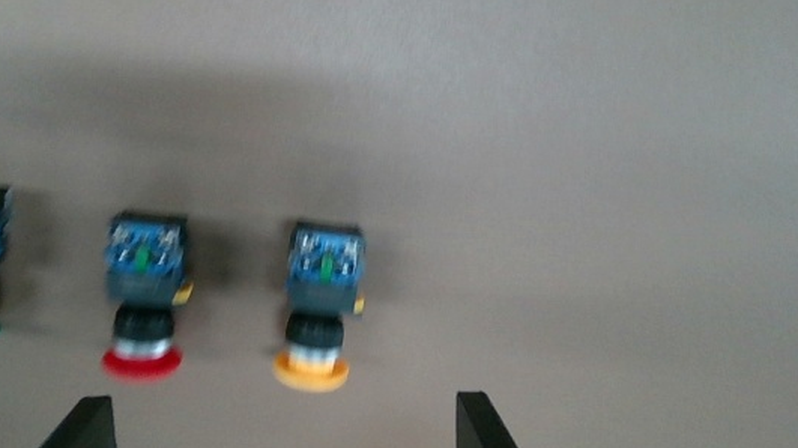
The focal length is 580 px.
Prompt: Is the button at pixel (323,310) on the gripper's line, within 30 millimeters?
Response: yes

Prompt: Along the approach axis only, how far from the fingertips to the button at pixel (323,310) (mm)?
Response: The button at pixel (323,310) is 117 millimeters ahead.

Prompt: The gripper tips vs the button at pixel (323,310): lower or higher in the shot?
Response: The gripper tips are lower in the shot.

